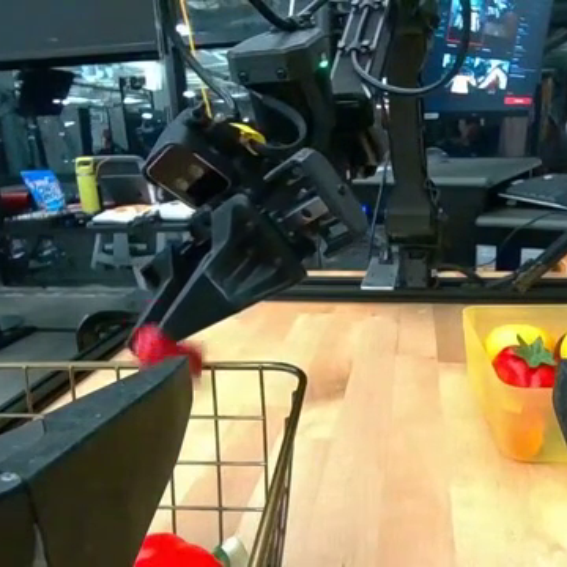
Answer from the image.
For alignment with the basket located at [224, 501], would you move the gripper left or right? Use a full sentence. To center on the basket located at [224, 501], the arm must translate left.
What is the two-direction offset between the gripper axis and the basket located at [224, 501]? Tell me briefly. You'd move 8.9 centimeters left and 21.3 centimeters down.
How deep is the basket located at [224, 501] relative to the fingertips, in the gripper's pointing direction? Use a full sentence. The fingertips would come level with the basket located at [224, 501] after a forward move of 19.5 centimeters.
